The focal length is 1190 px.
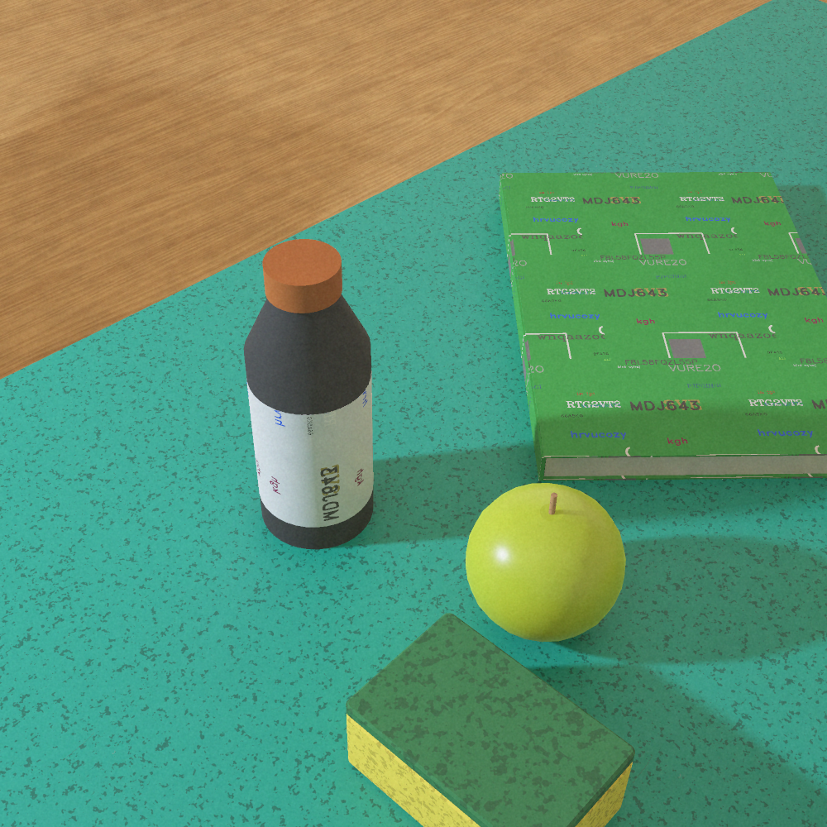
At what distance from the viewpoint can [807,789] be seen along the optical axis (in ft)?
1.467

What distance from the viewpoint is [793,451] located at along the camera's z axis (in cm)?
55.4

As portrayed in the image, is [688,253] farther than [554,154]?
No

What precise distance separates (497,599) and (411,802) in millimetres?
84

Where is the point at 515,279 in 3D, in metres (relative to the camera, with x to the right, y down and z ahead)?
(0.056, -0.073, 0.649)

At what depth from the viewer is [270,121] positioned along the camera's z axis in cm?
216.2

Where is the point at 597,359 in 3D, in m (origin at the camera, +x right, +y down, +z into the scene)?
(0.093, -0.027, 0.600)

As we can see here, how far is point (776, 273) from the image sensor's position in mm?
655

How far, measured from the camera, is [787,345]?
2.002 feet

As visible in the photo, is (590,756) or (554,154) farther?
(554,154)

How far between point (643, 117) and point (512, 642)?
448 millimetres

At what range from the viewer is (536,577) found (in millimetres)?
456

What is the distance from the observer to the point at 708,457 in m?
0.556

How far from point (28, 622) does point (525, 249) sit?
1.095ft

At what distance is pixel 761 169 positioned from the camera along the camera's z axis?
0.763 metres

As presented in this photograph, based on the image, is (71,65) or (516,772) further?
(71,65)

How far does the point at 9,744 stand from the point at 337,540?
0.157 metres
